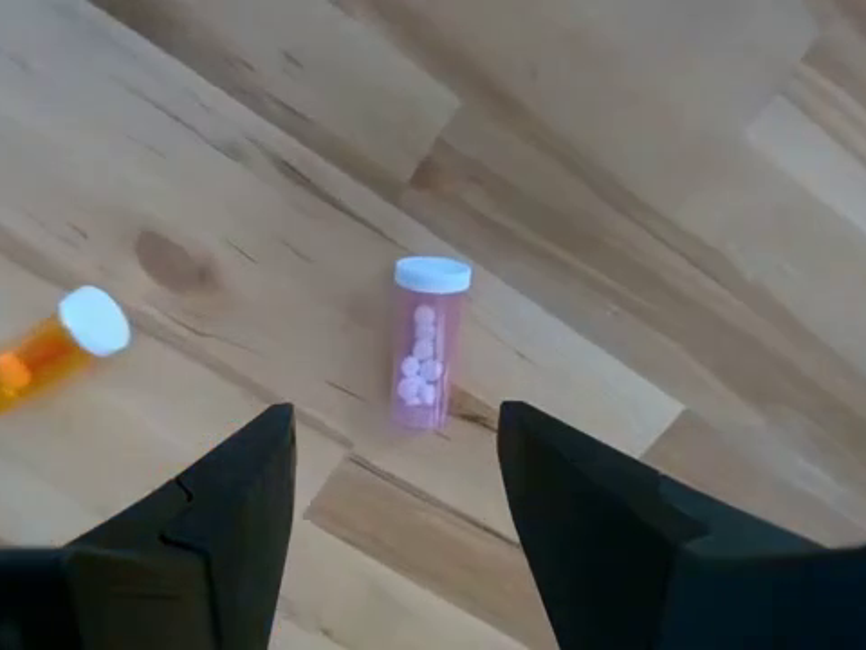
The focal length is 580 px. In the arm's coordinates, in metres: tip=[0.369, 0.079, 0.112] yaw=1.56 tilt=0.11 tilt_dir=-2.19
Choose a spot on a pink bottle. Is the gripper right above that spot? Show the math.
Pink bottle: at (424, 343)
Going straight down, the gripper lands at: (410, 287)
Offset right in the image ~ 0.006 m
Offset up in the image ~ -0.023 m
Image right, in the arm's axes = (cos(yaw), sin(yaw)) = (cos(1.56), sin(1.56)) = (0.011, 1.000)
Image up, in the arm's axes = (-sin(yaw), cos(yaw)) = (-1.000, 0.011)
Move = offset right * image right + offset up * image up = 0.006 * (0.011, 1.000) + (-0.023) * (-1.000, 0.011) = (0.023, 0.006) m
Goal = tip + move = (0.369, 0.079) + (0.023, 0.006) = (0.392, 0.085) m
Distance to move = sqrt(0.023**2 + 0.006**2) = 0.024 m
Lined up (within 0.02 m)? 0.024 >= 0.02, so no
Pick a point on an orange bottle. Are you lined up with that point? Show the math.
Orange bottle: at (42, 352)
Going straight down, the gripper lands at: (410, 287)
Offset right in the image ~ -0.144 m
Offset up in the image ~ -0.027 m
Image right, in the arm's axes = (cos(yaw), sin(yaw)) = (cos(1.56), sin(1.56)) = (0.011, 1.000)
Image up, in the arm's axes = (-sin(yaw), cos(yaw)) = (-1.000, 0.011)
Move = offset right * image right + offset up * image up = -0.144 * (0.011, 1.000) + (-0.027) * (-1.000, 0.011) = (0.025, -0.144) m
Goal = tip + move = (0.369, 0.079) + (0.025, -0.144) = (0.394, -0.065) m
Distance to move = sqrt(0.025**2 + (-0.144)**2) = 0.146 m
Lined up (within 0.02 m)? 0.146 >= 0.02, so no
